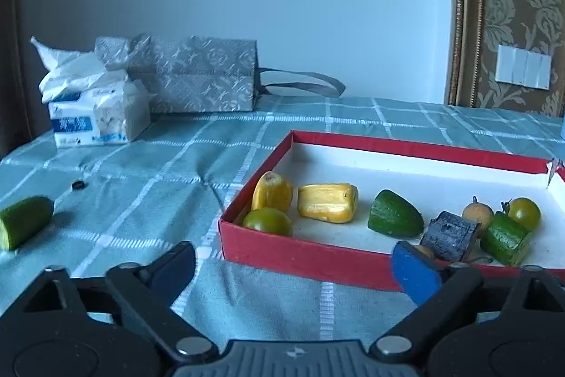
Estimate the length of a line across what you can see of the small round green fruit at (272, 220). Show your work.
True size ≈ 3.1 cm
Endpoints: (247, 214), (291, 226)
Apparent size = √((291 − 247)² + (226 − 214)²) = 46 px
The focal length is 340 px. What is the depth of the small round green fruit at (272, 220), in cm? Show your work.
Depth = focal length × true size / apparent size = 340 × 3.1 / 46 = 22.9 cm
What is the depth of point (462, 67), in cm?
68.4
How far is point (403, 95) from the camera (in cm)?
79.8
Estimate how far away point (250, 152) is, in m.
0.40
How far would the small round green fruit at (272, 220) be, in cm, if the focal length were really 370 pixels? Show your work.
Depth = focal length × true size / apparent size = 370 × 3.1 / 46 = 24.9 cm
